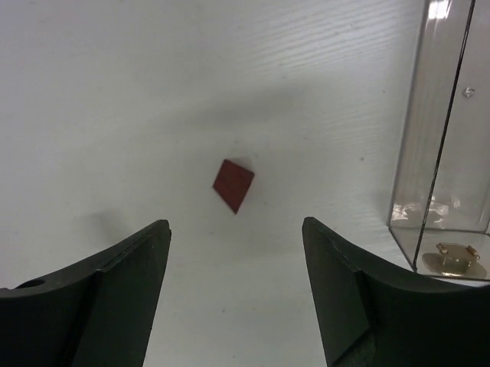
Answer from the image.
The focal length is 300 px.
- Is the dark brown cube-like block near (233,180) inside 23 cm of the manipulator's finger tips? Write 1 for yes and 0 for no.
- 1
